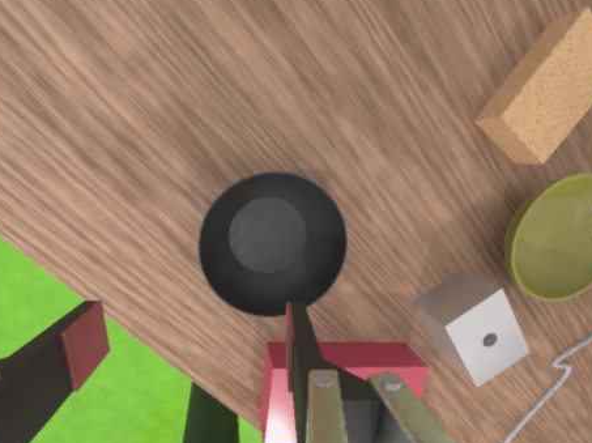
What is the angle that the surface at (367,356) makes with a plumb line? Roughly 0°.
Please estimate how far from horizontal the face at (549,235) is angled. Roughly 0°.
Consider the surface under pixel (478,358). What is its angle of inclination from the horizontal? Roughly 0°.
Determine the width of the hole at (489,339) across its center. Roughly 1.4 centimeters.
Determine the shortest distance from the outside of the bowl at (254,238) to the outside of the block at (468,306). Roughly 10.6 centimeters.
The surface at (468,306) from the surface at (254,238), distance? Roughly 19.1 centimeters.
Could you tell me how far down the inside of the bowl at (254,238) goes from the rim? Roughly 3.9 centimeters.
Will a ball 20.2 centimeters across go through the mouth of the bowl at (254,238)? No.
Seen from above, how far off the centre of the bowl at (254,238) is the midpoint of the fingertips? Roughly 4.6 centimeters.
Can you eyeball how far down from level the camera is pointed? Roughly 73°.
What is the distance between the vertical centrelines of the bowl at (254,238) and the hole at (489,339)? Roughly 21.0 centimeters.
